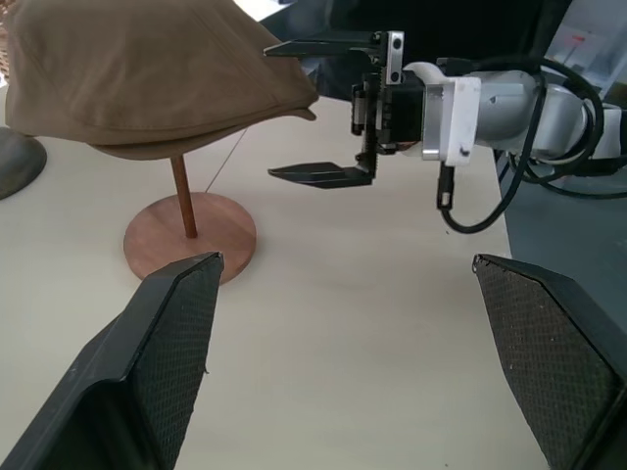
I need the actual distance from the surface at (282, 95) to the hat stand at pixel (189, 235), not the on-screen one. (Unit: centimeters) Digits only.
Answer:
20.1
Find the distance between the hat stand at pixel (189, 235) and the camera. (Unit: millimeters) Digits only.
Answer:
409
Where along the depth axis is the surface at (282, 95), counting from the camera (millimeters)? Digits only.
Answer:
273
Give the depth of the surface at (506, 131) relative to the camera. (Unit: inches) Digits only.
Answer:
11.4
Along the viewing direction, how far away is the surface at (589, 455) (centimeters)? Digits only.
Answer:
6.3
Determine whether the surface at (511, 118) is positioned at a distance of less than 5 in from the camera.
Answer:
no
